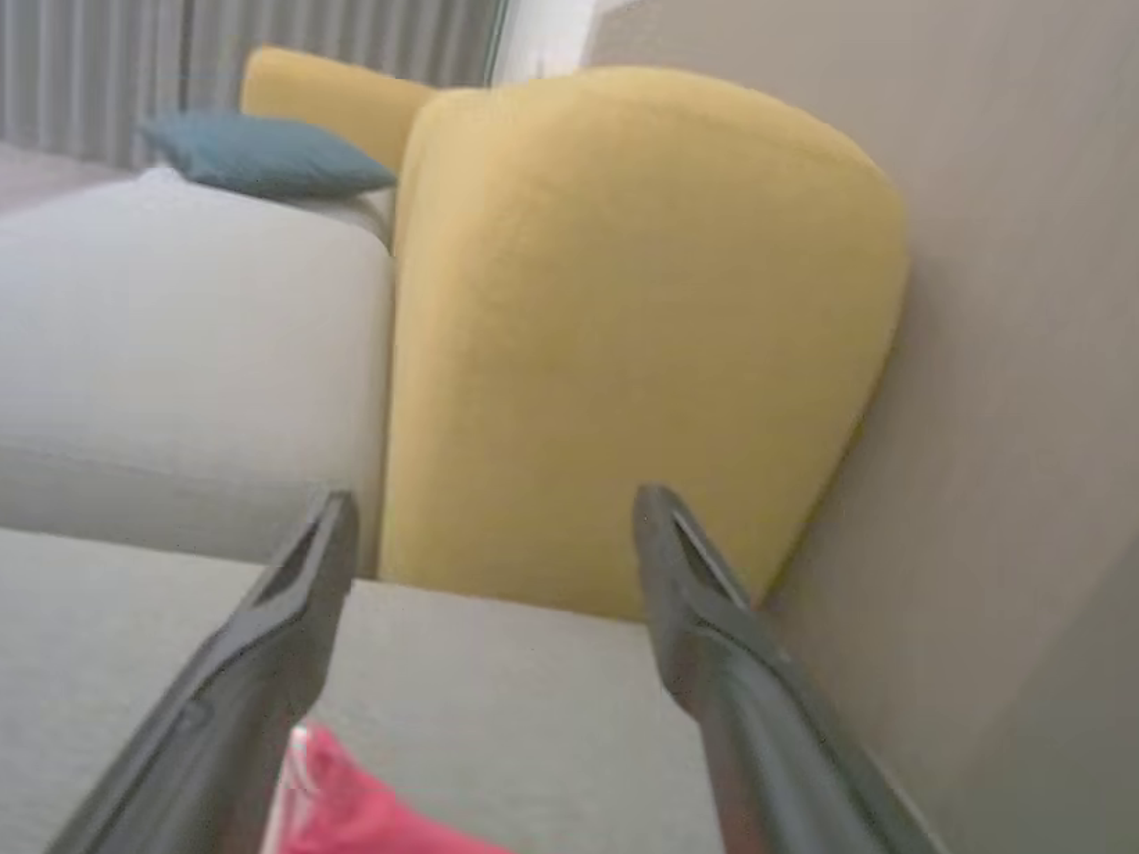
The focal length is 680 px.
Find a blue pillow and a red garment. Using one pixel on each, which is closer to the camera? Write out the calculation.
Blue pillow: at (258, 155), depth: about 145.3 cm
Red garment: at (369, 846), depth: about 19.4 cm
Comparison: 19.4 < 145.3
Closer: red garment
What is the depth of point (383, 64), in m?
3.186
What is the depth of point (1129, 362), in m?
0.332
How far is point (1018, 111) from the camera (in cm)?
41.8
